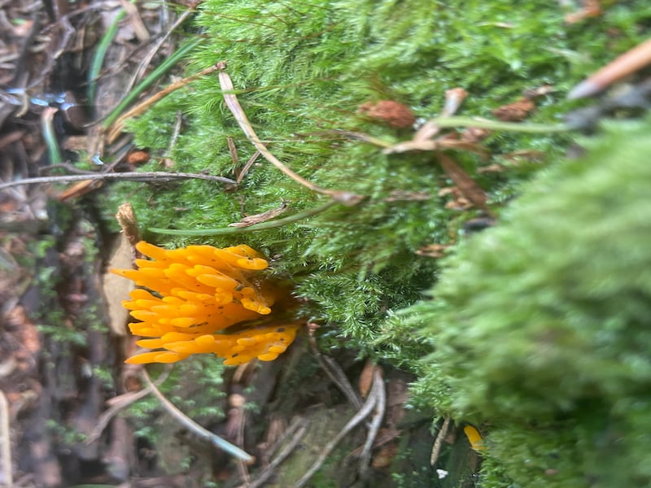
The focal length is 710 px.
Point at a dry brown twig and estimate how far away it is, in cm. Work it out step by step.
Position in the image: (264, 150)
Endpoints: (217, 66), (356, 204)
Apparent span = √((356 - 217)² + (204 - 66)²) = 196 px
Actual span ≈ 4.8 cm
Distance from the camera = focal length · actual span / apparent span = 710 · 4.8 / 196 = 17.4 cm
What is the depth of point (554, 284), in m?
0.113
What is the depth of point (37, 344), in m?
0.232
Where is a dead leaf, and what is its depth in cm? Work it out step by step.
Position in the image: (464, 182)
Endpoints: (439, 153), (489, 211)
Apparent span = √((489 - 439)² + (211 - 153)²) = 77 px
Actual span ≈ 1.5 cm
Distance from the camera = focal length · actual span / apparent span = 710 · 1.5 / 77 = 13.8 cm
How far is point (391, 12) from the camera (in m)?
0.147
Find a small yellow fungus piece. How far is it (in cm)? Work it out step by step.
Position in the image: (202, 305)
Endpoints: (112, 271), (298, 328)
Apparent span = √((298 - 112)² + (328 - 271)²) = 195 px
Actual span ≈ 4.6 cm
Distance from the camera = focal length · actual span / apparent span = 710 · 4.6 / 195 = 16.7 cm
